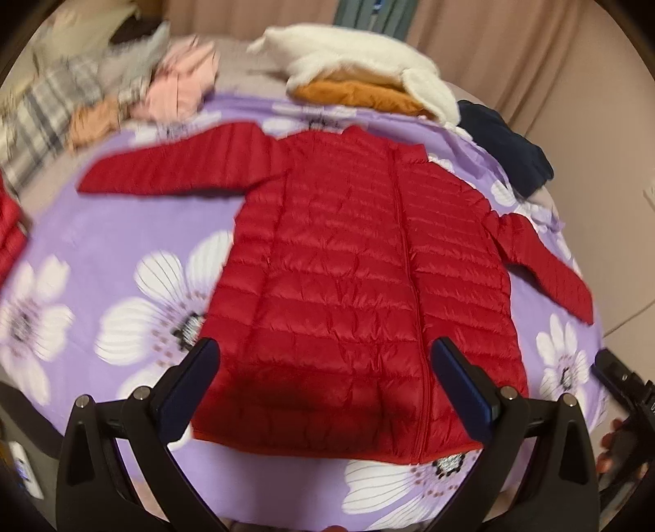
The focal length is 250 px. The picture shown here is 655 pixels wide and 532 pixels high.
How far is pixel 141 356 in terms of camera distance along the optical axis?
0.178 meters

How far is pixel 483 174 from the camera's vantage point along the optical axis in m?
0.502

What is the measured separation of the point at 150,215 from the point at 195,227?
0.211 feet

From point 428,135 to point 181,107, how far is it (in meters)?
0.528

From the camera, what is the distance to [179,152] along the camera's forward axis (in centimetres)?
28.2

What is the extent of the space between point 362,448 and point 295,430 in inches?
2.05

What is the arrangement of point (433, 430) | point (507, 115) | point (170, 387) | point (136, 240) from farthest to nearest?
point (507, 115)
point (136, 240)
point (433, 430)
point (170, 387)

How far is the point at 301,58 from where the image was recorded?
39.7 cm

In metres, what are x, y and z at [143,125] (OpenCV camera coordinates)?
(-0.324, -0.253, 0.303)

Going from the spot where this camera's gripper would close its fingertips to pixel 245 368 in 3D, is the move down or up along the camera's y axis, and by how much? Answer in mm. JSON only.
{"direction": "down", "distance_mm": 39}

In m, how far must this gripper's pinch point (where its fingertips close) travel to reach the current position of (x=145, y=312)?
0.189

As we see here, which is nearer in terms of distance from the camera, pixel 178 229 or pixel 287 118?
pixel 178 229

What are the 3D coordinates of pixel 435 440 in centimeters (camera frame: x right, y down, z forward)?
(8.6, 13.7, 15.8)

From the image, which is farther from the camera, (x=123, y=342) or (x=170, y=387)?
(x=123, y=342)

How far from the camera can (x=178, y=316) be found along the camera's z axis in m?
0.211

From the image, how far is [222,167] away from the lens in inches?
10.91

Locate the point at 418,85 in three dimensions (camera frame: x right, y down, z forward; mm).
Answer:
(217, -443, 466)

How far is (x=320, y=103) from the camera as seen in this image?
0.461 metres

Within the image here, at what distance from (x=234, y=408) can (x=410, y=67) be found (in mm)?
708

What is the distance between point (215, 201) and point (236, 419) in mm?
250

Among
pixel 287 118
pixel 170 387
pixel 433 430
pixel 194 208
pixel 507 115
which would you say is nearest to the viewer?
pixel 170 387

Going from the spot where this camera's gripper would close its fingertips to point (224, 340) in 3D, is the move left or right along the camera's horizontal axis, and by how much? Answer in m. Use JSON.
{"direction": "left", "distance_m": 0.081}

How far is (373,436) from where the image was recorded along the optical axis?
0.529ft

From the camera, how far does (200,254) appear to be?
0.252 meters

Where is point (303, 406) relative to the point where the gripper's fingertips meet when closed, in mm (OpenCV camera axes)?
(-18, 66, 36)

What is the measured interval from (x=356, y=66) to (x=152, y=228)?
19.76 inches

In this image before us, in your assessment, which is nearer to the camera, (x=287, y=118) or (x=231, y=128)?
(x=231, y=128)
